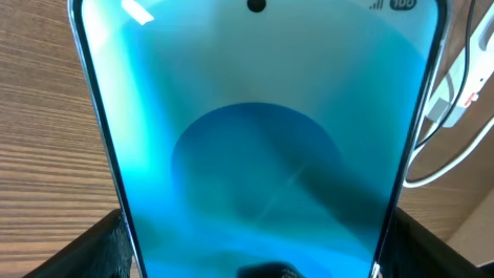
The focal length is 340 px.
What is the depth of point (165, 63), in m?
0.070
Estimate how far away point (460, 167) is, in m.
0.576
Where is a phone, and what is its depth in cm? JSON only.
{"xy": [259, 66], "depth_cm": 7.0}
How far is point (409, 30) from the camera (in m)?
0.065
